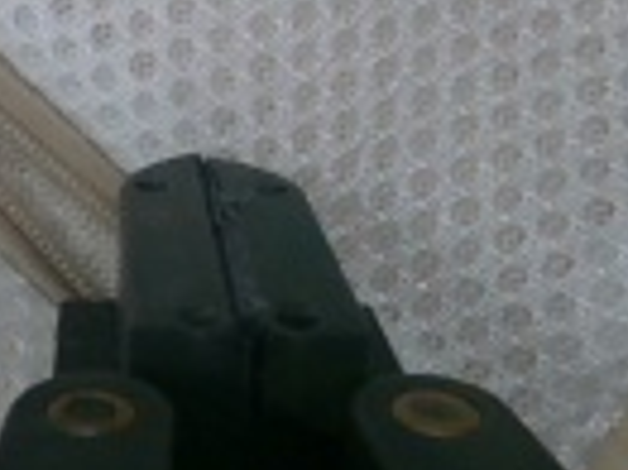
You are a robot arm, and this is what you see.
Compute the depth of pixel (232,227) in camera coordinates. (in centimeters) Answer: roughly 8.4 centimeters
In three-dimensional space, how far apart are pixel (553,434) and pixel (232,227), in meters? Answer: roughly 0.038 meters
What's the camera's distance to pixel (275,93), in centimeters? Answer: roughly 9.8 centimeters
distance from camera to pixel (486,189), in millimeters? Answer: roughly 97 millimeters
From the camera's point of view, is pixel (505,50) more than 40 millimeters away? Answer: yes
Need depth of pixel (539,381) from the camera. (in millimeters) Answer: roughly 98 millimeters
